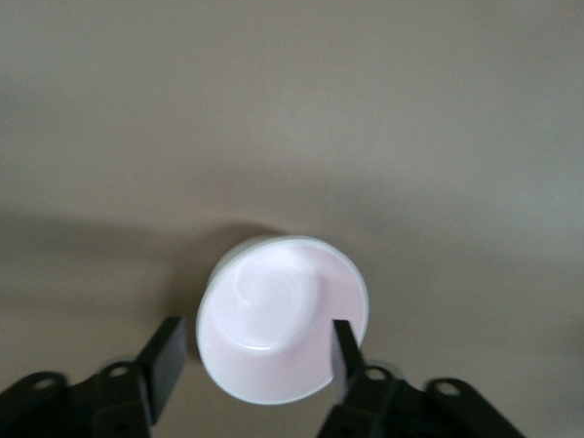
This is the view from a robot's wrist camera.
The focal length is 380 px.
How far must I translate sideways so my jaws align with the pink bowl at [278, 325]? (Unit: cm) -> 0.8 to the right
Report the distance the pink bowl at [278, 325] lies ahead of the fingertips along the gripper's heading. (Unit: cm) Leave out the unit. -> 11.3
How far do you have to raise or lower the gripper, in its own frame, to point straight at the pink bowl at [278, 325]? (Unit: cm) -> 3.5 down
